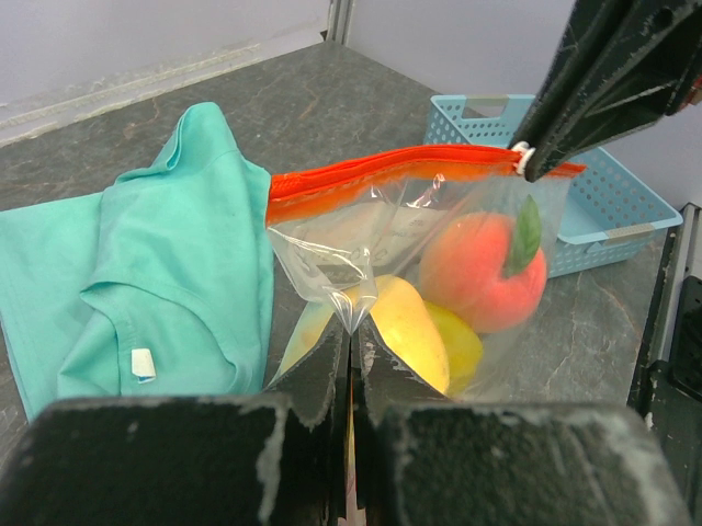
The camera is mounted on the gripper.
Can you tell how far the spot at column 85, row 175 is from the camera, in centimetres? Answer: Roughly 47.9 cm
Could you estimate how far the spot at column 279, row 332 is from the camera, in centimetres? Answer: Roughly 39.5 cm
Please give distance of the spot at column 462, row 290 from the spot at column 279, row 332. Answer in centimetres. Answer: Roughly 20.7 cm
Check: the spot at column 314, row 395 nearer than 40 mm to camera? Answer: Nope
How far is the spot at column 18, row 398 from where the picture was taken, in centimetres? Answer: Roughly 31.4 cm
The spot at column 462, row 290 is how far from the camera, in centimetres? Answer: Roughly 24.3 cm
